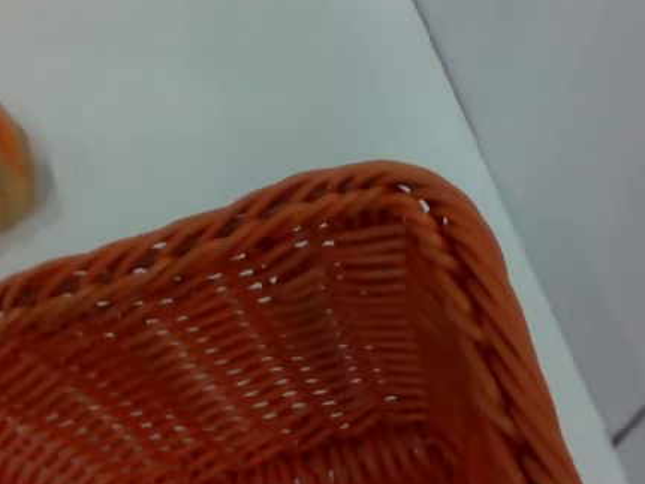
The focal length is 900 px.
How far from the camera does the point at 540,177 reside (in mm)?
415

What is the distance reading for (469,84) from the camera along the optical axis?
47.7 centimetres

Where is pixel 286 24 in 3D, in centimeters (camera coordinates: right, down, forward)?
(-2.0, -11.9, 50.0)

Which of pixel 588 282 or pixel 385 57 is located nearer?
pixel 588 282

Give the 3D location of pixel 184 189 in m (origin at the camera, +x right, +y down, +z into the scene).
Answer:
(-0.062, -0.023, 0.409)

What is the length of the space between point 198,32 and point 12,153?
0.518ft

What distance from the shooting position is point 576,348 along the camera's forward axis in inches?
15.68

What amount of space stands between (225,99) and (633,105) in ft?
0.652

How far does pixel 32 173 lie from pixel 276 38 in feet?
0.578

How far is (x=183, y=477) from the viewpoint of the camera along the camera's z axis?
0.323 metres

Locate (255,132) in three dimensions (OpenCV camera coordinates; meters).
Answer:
(-0.033, -0.053, 0.444)

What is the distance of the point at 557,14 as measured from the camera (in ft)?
1.288

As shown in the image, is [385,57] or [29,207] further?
[385,57]

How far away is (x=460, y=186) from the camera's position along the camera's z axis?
45.5cm

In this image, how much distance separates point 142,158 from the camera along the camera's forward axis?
414mm

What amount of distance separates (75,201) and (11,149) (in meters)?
0.044

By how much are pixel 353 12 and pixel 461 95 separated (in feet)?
0.275

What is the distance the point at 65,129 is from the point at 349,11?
188 millimetres

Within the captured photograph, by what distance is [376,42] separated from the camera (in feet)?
1.670

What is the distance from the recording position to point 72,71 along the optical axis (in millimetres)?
436

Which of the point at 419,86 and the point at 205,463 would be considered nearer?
the point at 205,463
